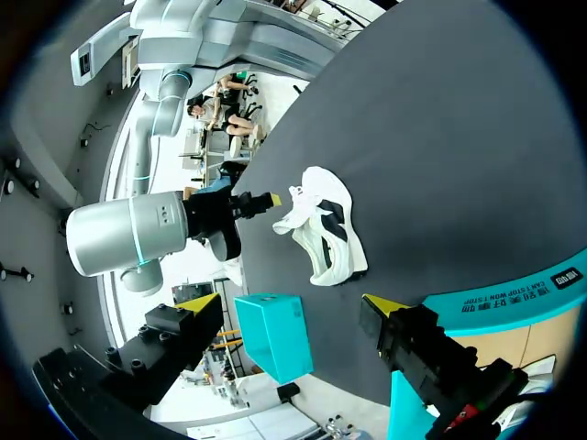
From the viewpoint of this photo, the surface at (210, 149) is three hundred twelve centimetres away.
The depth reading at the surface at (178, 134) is three hundred twenty-one centimetres.
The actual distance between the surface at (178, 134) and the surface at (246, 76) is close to one hundred ninety-seven centimetres.
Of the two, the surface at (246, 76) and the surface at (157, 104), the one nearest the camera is the surface at (157, 104).
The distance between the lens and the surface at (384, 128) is thirty-three centimetres.
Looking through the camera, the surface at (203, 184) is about two hundred ninety-eight centimetres away.
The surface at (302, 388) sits two hundred centimetres from the camera.
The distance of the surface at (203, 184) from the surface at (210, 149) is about seventy centimetres.
